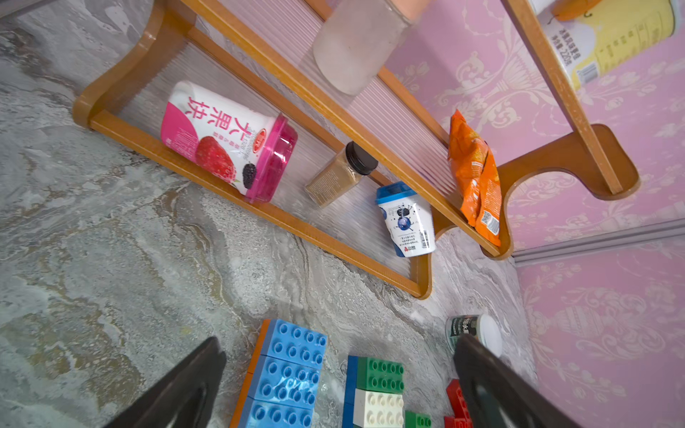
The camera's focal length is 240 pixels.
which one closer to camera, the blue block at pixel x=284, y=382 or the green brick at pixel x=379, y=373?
the blue block
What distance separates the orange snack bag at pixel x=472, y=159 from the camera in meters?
approx. 0.298 metres
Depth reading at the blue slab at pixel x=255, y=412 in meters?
approx. 0.203 metres
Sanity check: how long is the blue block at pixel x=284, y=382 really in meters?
approx. 0.066 metres
